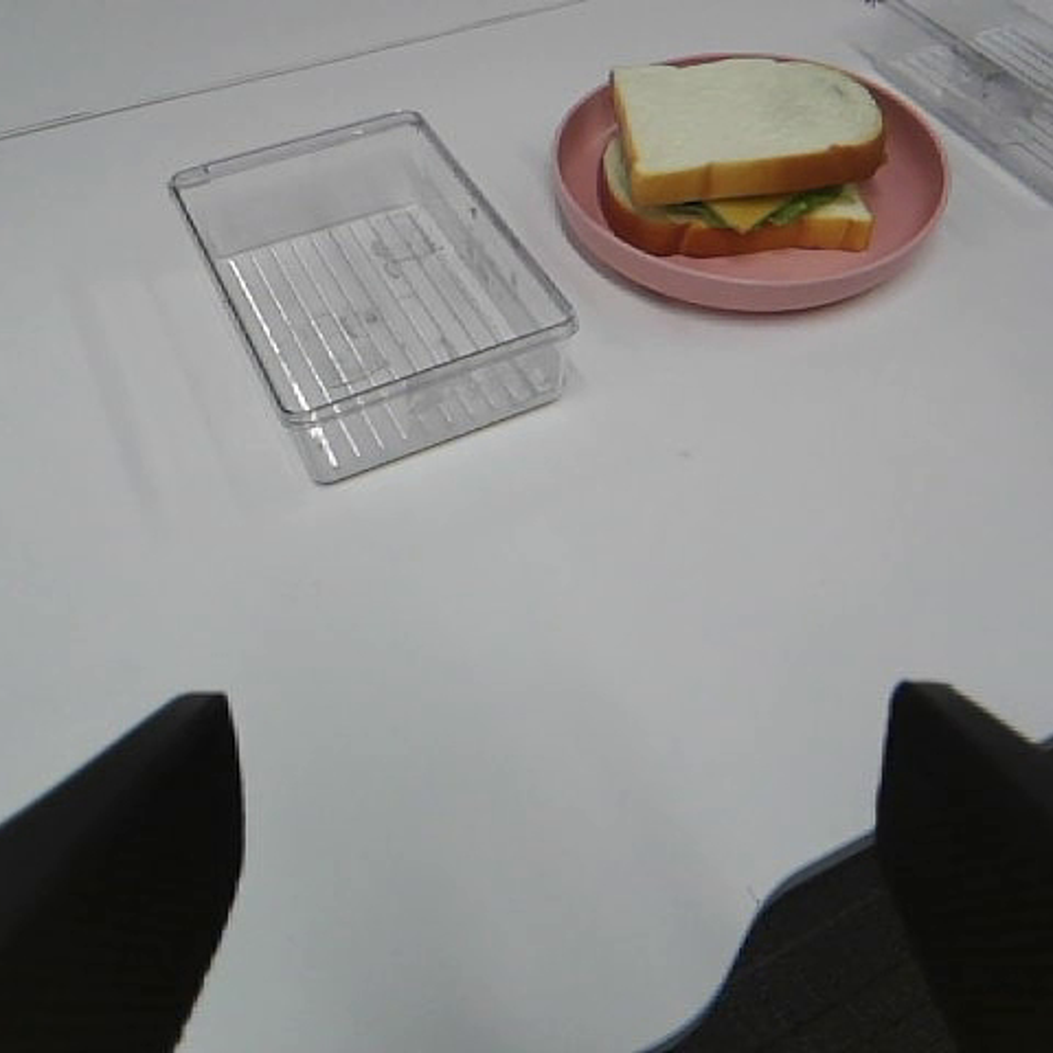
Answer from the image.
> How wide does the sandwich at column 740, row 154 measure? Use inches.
Best guess: 5.7 inches.
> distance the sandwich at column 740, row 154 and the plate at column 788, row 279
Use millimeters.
It comes to 67 millimeters.
